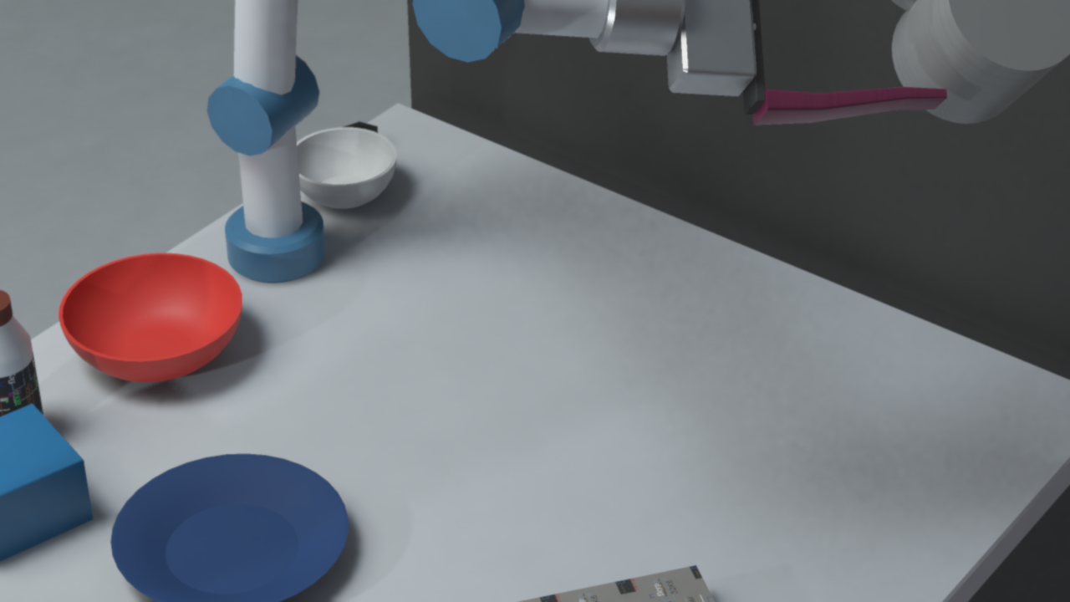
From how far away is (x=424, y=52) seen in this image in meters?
2.016

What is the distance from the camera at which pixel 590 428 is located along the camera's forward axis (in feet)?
5.429

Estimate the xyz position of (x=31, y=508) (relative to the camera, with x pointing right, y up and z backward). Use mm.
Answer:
(-341, -141, -1535)

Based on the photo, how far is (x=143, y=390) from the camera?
1.691m

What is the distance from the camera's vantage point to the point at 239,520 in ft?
5.147

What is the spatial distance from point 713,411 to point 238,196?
1779 mm

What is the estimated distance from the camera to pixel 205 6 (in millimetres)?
3803

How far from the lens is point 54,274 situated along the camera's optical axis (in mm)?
3181

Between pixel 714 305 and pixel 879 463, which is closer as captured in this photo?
pixel 879 463

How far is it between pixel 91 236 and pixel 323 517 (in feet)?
5.863

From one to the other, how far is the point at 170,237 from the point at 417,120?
1.328 metres

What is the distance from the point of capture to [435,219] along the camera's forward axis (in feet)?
6.146

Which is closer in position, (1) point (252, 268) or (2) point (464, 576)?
(2) point (464, 576)

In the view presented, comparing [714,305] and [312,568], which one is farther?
[714,305]

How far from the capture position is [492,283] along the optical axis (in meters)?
1.800

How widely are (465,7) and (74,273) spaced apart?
1967 mm

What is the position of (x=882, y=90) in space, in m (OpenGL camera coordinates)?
(0.211, 0.128, -1.378)

